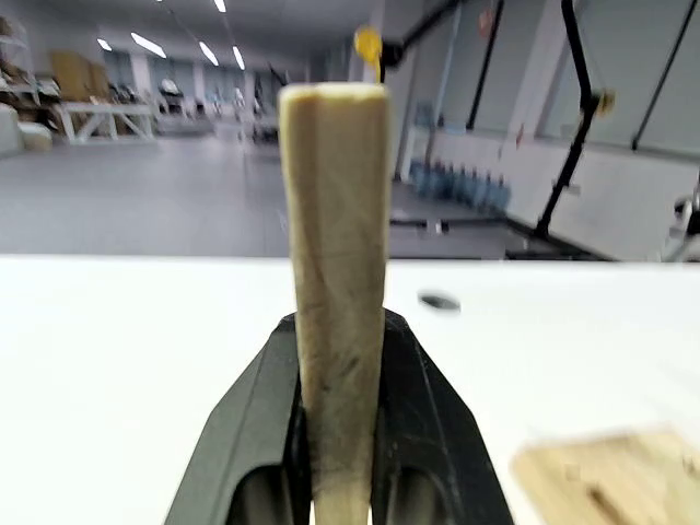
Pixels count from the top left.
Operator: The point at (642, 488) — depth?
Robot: Depth: 0.205m.
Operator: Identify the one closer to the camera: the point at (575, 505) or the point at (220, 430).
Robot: The point at (220, 430) is closer to the camera.
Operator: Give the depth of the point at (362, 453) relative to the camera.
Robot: 0.064m from the camera.
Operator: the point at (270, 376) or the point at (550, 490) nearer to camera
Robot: The point at (270, 376).
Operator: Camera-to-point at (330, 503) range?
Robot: Estimated at 0.070m.
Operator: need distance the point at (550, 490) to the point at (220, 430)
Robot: Approximately 0.228m.
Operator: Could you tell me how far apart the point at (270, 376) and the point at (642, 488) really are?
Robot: Close to 0.266m.
